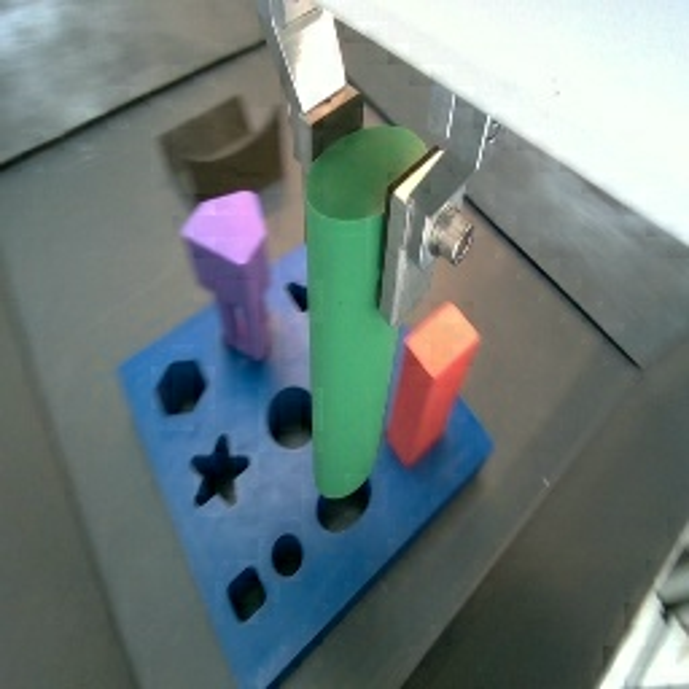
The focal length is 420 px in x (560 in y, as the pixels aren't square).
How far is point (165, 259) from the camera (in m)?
0.483
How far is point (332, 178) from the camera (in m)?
0.127
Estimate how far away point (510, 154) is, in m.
0.506
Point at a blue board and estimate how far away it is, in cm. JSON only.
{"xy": [267, 569], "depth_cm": 29.6}
